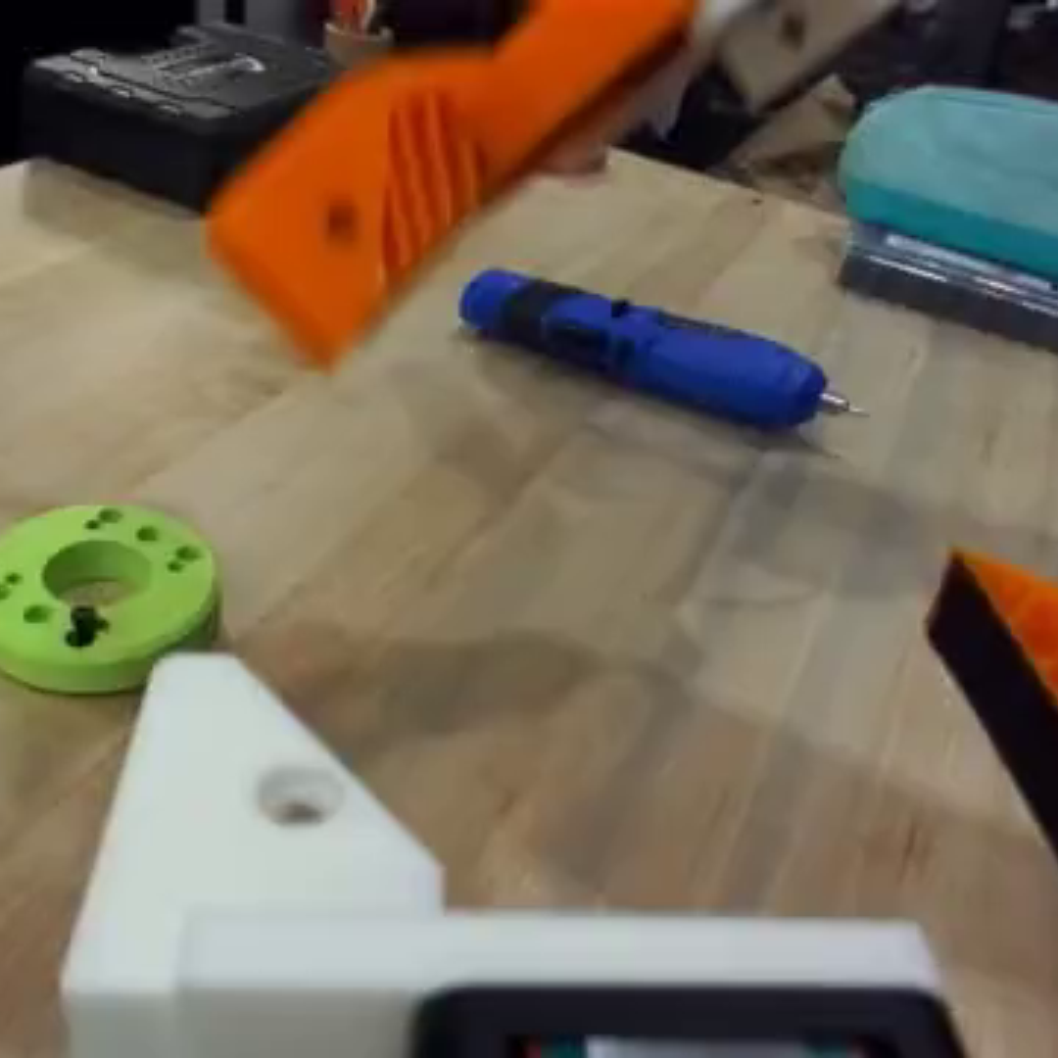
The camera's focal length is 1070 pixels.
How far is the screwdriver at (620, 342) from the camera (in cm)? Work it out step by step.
Physical span ≈ 23.8 cm
Opposite edges: (461, 297), (862, 411)
Span in pixels = √((862 - 461)² + (411 - 297)²) = 417 px
Distance from the camera = focal length · physical span / span in pixels = 1070 · 23.8 / 417 = 61.1 cm
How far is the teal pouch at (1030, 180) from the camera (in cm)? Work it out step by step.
Physical span ≈ 11.5 cm
Opposite edges: (1006, 263), (1053, 105)
Span in pixels = √((1053 - 1006)² + (263 - 105)²) = 165 px
Distance from the camera = focal length · physical span / span in pixels = 1070 · 11.5 / 165 = 74.6 cm
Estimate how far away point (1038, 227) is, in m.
0.71
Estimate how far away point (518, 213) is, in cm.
79.2
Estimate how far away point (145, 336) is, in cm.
57.3
